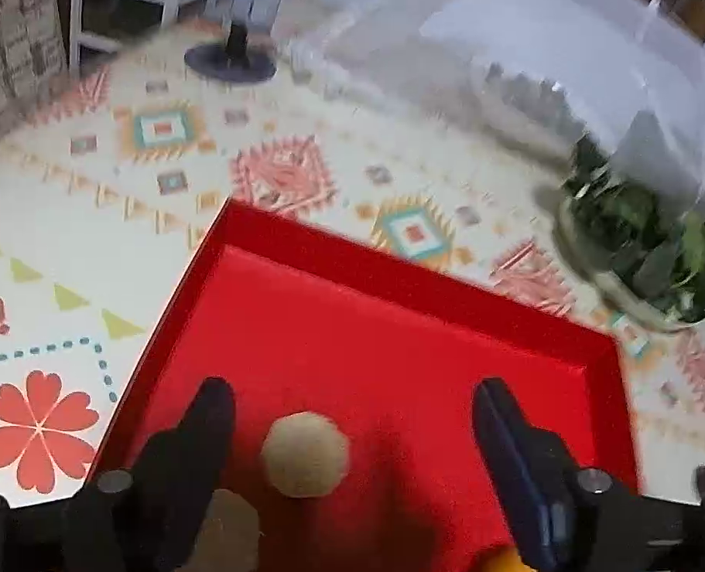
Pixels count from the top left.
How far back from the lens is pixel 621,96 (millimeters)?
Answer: It's about 451 millimeters away.
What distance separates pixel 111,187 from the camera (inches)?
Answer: About 9.8 inches from the camera.
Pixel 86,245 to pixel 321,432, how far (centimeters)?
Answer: Straight line: 15.4 centimeters.
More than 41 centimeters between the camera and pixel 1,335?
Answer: No.
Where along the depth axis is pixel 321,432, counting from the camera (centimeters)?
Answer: About 17.2 centimeters.
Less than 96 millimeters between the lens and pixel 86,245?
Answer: No.
